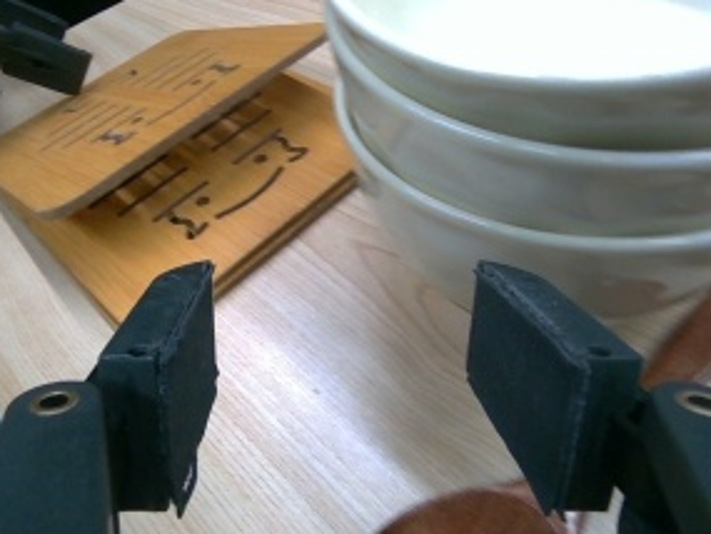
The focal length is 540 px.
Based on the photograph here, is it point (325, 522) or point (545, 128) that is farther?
point (325, 522)

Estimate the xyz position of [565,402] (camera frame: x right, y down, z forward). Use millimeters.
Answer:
(28, 18, 76)

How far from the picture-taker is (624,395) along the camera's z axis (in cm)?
7.4

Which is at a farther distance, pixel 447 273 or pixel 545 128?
pixel 447 273

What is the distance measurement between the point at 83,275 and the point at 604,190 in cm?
17.5

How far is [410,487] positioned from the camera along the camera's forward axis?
145 mm

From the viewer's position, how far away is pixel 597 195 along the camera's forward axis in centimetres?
9.7

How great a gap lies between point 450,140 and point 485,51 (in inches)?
3.21

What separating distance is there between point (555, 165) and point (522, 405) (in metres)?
0.04

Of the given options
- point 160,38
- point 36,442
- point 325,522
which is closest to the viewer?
point 36,442

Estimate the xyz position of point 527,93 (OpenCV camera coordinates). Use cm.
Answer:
(2.7, -2.7, 8.9)

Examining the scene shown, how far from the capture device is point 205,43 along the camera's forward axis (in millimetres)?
264

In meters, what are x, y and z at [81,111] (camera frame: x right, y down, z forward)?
(-0.132, -0.075, 0.247)

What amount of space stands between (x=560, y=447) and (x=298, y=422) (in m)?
0.10

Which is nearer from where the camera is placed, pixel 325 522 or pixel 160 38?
pixel 325 522

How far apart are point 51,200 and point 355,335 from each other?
0.11 metres

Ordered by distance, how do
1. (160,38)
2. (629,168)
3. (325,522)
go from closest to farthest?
(629,168)
(325,522)
(160,38)

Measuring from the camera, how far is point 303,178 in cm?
21.3

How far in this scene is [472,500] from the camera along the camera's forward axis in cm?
13.1

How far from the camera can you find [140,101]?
0.23m

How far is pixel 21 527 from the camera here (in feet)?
0.15

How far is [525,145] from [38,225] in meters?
0.20

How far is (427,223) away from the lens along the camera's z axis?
4.91 inches
